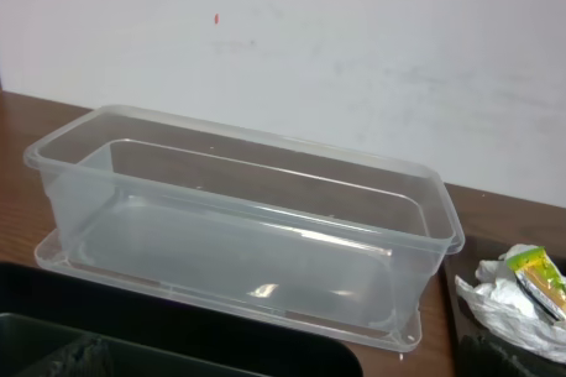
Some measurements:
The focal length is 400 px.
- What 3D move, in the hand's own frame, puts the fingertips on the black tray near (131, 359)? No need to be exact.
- Left by 10 centimetres / down by 14 centimetres / forward by 13 centimetres
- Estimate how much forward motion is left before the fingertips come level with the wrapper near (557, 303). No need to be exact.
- 19 centimetres
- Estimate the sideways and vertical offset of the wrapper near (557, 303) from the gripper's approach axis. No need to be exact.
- Right by 23 centimetres / down by 14 centimetres
